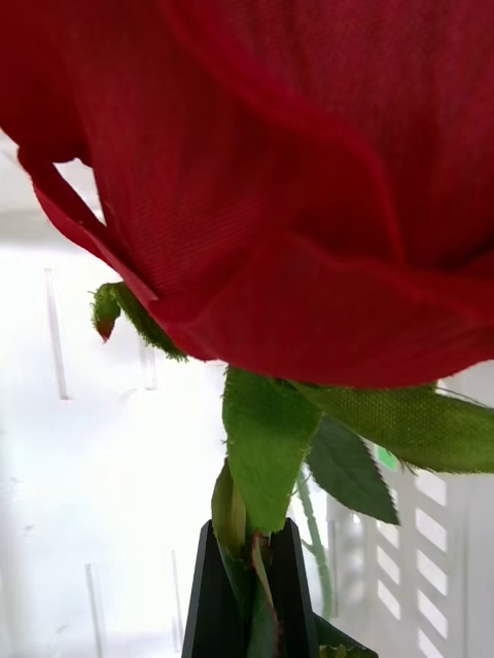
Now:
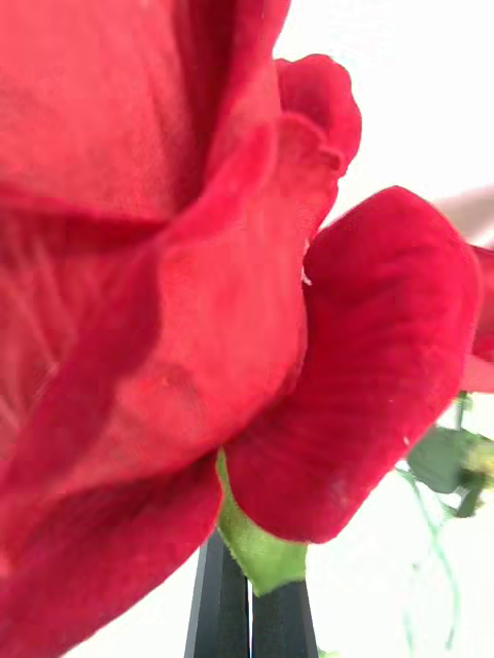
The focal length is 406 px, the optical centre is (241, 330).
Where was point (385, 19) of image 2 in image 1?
out of view
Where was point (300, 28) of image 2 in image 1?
out of view
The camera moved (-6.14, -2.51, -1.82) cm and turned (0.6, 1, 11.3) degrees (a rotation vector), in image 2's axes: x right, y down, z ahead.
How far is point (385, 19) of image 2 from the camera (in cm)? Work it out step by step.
Match in image 1: out of view, so can't triangulate
Depth: about 25.9 cm
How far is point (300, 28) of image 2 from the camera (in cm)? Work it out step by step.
Match in image 1: out of view, so can't triangulate
Depth: about 24.8 cm
